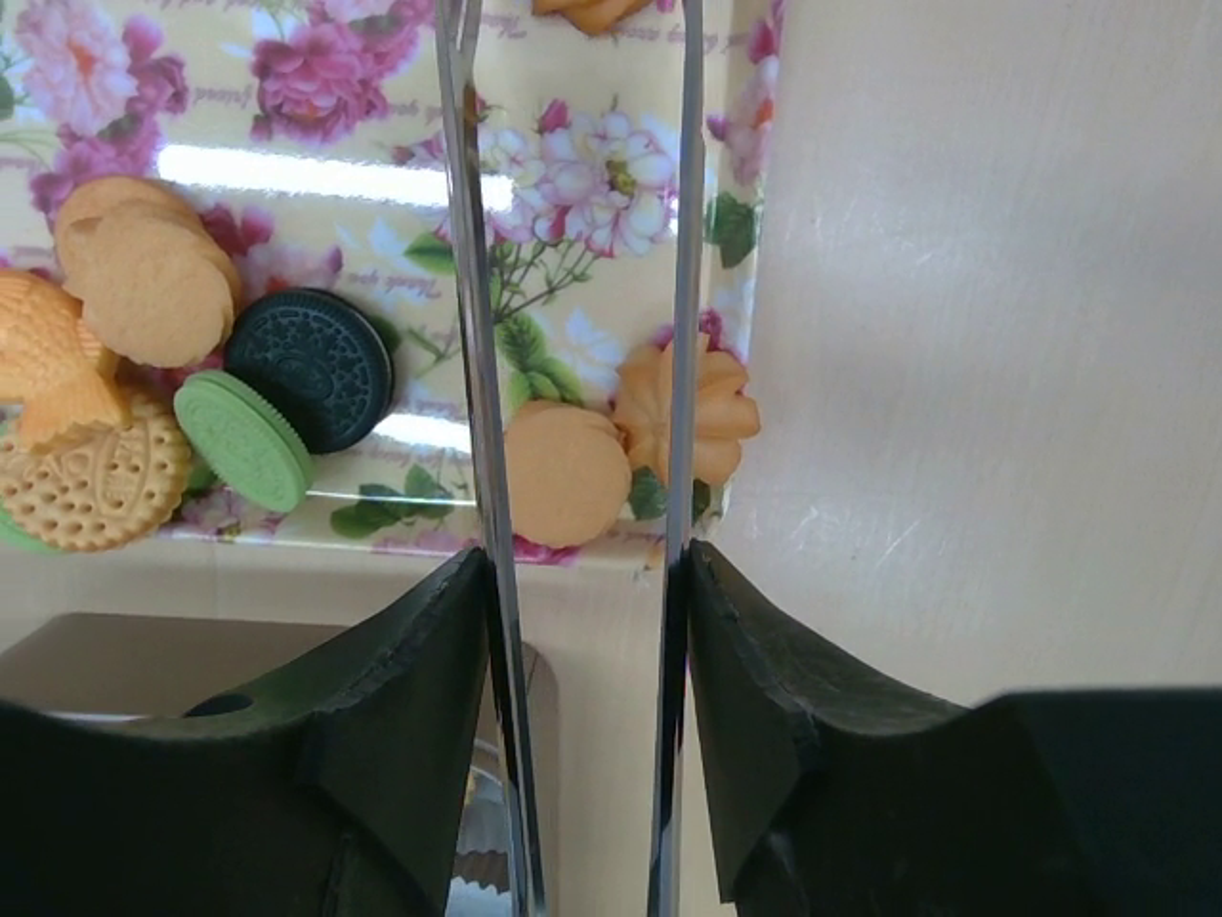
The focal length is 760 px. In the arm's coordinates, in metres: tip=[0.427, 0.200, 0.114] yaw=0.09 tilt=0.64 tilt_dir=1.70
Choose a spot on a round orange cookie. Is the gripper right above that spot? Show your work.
Round orange cookie: pixel (566, 463)
Going straight down, the gripper lands at: (602, 481)
Gap right in the picture ≈ -0.010 m
Gap up in the picture ≈ 0.005 m
Picture right, in the arm's axes = (cos(yaw), sin(yaw)) = (cos(0.09), sin(0.09)) = (0.996, 0.090)
Picture up, in the arm's axes = (-sin(yaw), cos(yaw)) = (-0.090, 0.996)
Move = gap right × picture right + gap up × picture up = -0.010 × (0.996, 0.090) + 0.005 × (-0.090, 0.996) = (-0.010, 0.004) m
New position = tip + move = (0.427, 0.200) + (-0.010, 0.004) = (0.417, 0.204) m
Distance to move = √((-0.010)² + 0.004²) = 0.011 m
Lined up (within 0.02 m)? 0.011 < 0.02, so yes
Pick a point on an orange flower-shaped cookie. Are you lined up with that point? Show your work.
Orange flower-shaped cookie: pixel (728, 415)
Going straight down, the gripper lands at: (602, 481)
Gap right in the picture ≈ 0.034 m
Gap up in the picture ≈ 0.019 m
Picture right, in the arm's axes = (cos(yaw), sin(yaw)) = (cos(0.09), sin(0.09)) = (0.996, 0.090)
Picture up, in the arm's axes = (-sin(yaw), cos(yaw)) = (-0.090, 0.996)
Move = gap right × picture right + gap up × picture up = 0.034 × (0.996, 0.090) + 0.019 × (-0.090, 0.996) = (0.032, 0.022) m
New position = tip + move = (0.427, 0.200) + (0.032, 0.022) = (0.459, 0.222) m
Distance to move = √(0.032² + 0.022²) = 0.039 m
Lined up (within 0.02 m)? 0.039 ≥ 0.02, so no
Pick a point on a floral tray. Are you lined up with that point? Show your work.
Floral tray: pixel (287, 113)
Going straight down, the gripper lands at: (602, 481)
Gap right in the picture ≈ -0.082 m
Gap up in the picture ≈ 0.098 m
Picture right, in the arm's axes = (cos(yaw), sin(yaw)) = (cos(0.09), sin(0.09)) = (0.996, 0.090)
Picture up, in the arm's axes = (-sin(yaw), cos(yaw)) = (-0.090, 0.996)
Move = gap right × picture right + gap up × picture up = -0.082 × (0.996, 0.090) + 0.098 × (-0.090, 0.996) = (-0.090, 0.090) m
New position = tip + move = (0.427, 0.200) + (-0.090, 0.090) = (0.337, 0.290) m
Distance to move = √((-0.090)² + 0.090²) = 0.127 m
Lined up (within 0.02 m)? 0.127 ≥ 0.02, so no
